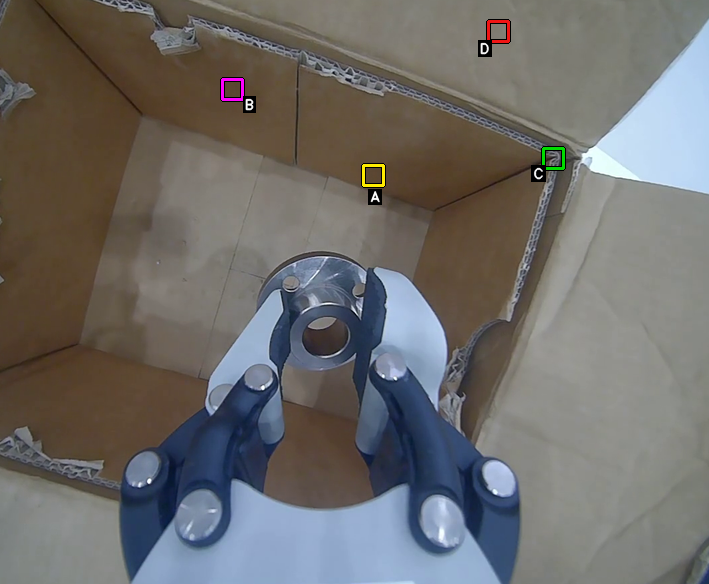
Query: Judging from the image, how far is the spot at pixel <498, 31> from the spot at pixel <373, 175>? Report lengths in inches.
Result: 5.8 in.
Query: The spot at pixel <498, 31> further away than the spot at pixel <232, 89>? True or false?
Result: False.
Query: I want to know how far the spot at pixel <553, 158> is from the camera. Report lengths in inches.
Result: 6.8 in.
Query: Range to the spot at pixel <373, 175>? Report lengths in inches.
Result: 10.7 in.
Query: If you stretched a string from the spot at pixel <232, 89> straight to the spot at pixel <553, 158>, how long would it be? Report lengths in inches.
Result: 7.3 in.
